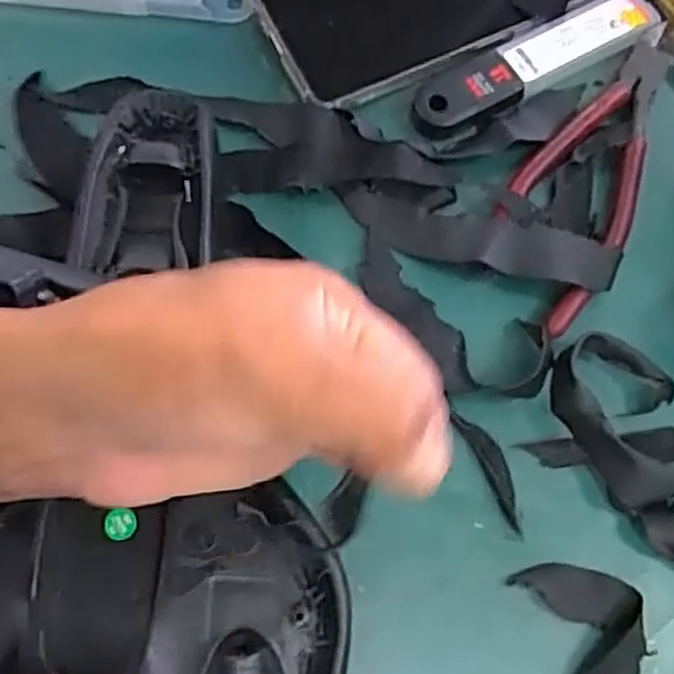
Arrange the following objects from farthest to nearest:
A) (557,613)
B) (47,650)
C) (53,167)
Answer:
(53,167), (557,613), (47,650)

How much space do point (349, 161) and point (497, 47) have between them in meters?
0.091

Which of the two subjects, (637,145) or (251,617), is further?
(637,145)

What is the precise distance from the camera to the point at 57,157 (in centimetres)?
33.5

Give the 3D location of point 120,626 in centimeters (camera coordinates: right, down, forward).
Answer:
(-6.9, 9.2, 25.2)

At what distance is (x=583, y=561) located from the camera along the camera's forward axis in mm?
290

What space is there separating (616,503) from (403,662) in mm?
96

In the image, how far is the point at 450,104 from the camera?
1.135ft

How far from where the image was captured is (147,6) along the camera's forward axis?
36.4 centimetres

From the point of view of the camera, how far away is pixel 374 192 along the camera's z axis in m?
0.334

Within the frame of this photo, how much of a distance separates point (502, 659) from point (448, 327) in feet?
0.409

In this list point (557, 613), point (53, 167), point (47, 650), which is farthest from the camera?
point (53, 167)

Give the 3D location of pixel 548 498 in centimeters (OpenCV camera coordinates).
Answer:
(7.9, 6.0, 29.9)

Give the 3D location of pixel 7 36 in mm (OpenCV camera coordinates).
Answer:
(-156, -142, 367)

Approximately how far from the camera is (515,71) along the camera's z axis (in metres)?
0.354

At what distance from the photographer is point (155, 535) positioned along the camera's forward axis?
0.844 feet

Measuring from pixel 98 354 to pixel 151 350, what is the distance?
1.3 cm

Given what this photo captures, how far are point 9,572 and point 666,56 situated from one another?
34.9 centimetres

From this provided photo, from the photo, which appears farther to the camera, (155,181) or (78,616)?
(155,181)

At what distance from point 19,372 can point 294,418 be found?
0.066 meters

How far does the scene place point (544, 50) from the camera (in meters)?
0.360

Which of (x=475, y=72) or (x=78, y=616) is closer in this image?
(x=78, y=616)

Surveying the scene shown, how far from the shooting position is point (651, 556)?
0.294 metres
